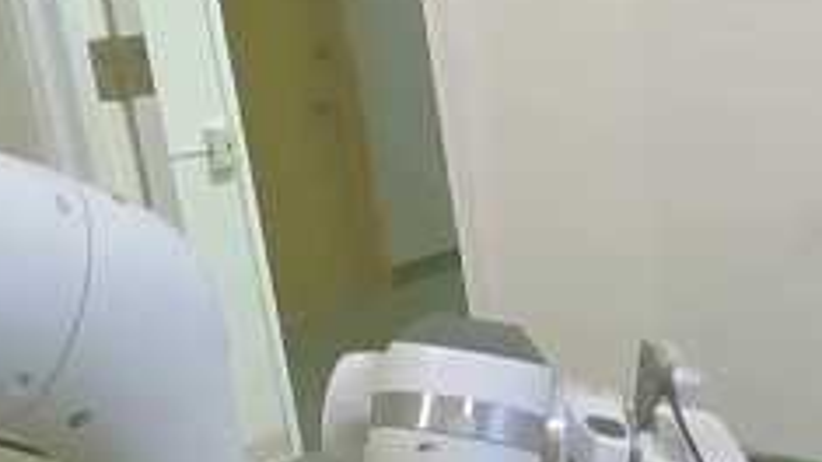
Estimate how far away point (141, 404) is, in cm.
57.8
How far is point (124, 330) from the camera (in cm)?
56.5
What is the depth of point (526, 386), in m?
0.73
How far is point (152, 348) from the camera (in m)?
0.57
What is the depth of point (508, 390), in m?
0.72
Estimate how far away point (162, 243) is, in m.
0.59
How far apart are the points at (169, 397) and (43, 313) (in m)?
0.06
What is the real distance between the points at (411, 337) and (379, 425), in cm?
5.0
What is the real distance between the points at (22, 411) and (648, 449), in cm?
34.5
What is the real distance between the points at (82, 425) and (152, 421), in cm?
2.8
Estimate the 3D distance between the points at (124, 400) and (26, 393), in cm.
3.9
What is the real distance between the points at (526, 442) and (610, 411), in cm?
9.7
